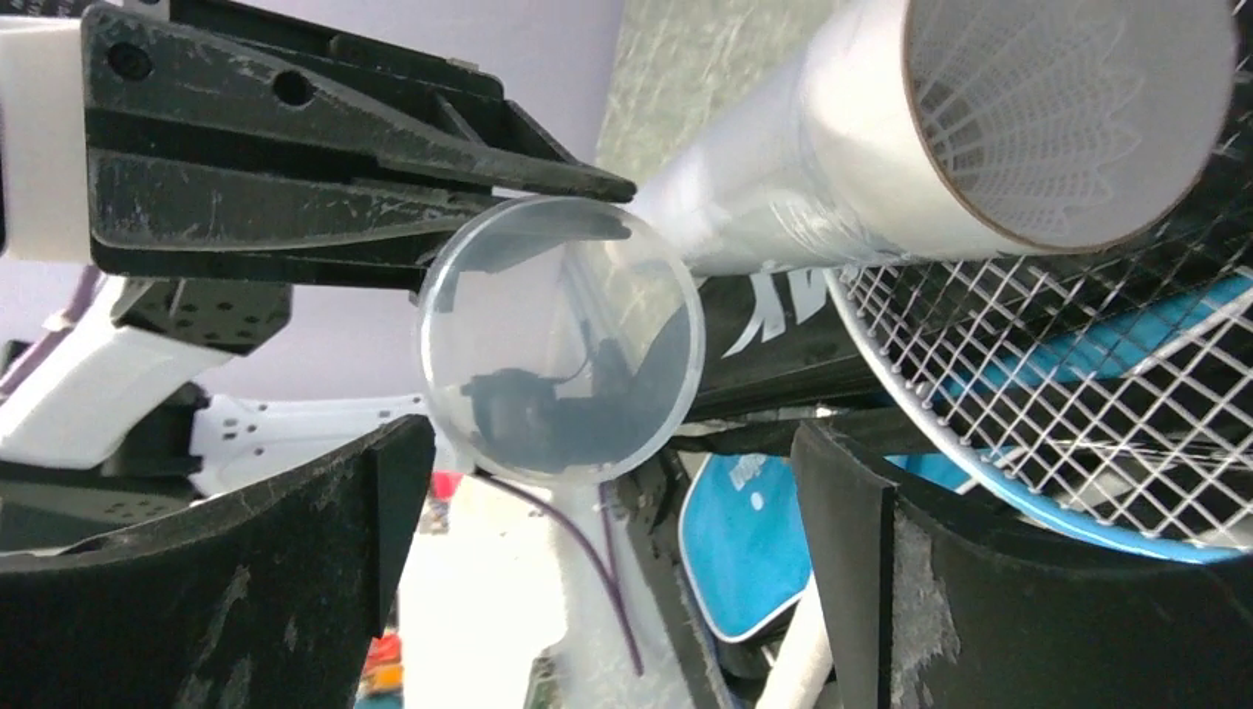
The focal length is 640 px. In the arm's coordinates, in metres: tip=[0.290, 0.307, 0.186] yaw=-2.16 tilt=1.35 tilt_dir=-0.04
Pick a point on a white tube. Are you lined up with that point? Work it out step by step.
White tube: at (803, 665)
Going straight down, the gripper lands at: (1026, 428)
Offset right in the image ≈ -0.138 m
Offset up in the image ≈ -0.119 m
Image right, in the arm's axes = (cos(yaw), sin(yaw)) = (cos(-2.16), sin(-2.16)) = (-0.556, -0.831)
Image up, in the arm's axes = (-sin(yaw), cos(yaw)) = (0.831, -0.556)
Move = offset right × image right + offset up × image up = -0.138 × (-0.556, -0.831) + (-0.119) × (0.831, -0.556) = (-0.022, 0.181) m
New position = tip + move = (0.290, 0.307) + (-0.022, 0.181) = (0.268, 0.488) m
Length of the move = √((-0.022)² + 0.181²) = 0.182 m
Lined up (within 0.02 m)? 0.182 ≥ 0.02, so no
